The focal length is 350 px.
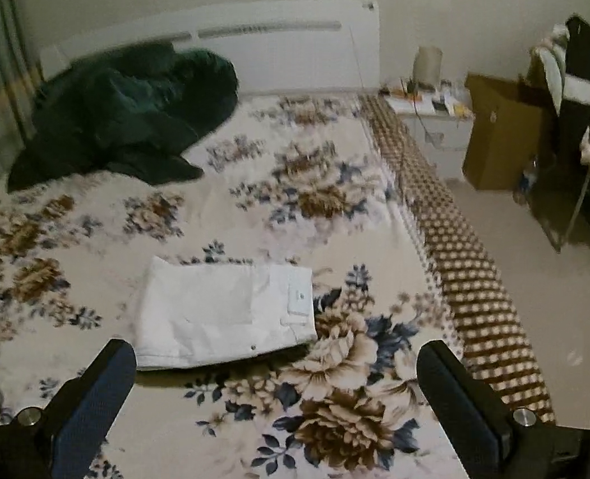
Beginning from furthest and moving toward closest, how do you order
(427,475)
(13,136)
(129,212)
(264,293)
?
1. (13,136)
2. (129,212)
3. (264,293)
4. (427,475)

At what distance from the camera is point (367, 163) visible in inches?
40.55

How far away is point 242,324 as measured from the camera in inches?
20.92

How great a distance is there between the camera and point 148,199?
91.5cm

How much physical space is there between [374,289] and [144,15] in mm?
1621

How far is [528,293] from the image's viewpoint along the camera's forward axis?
4.112 feet

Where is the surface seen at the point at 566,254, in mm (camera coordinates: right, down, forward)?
(1439, 71, 1402)

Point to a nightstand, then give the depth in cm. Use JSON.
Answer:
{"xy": [429, 111], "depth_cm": 147.0}

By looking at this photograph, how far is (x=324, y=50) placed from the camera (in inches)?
58.52

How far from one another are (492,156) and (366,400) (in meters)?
1.603

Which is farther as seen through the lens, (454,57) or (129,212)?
(454,57)

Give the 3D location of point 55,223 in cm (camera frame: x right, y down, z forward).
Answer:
(-70.7, -5.1, 84.1)

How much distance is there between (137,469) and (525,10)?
8.348ft

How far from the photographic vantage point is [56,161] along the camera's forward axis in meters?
0.976

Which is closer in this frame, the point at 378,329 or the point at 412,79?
the point at 378,329

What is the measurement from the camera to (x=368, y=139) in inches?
45.55

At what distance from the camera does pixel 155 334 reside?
1.688 ft

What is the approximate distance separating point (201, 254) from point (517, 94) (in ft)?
6.936
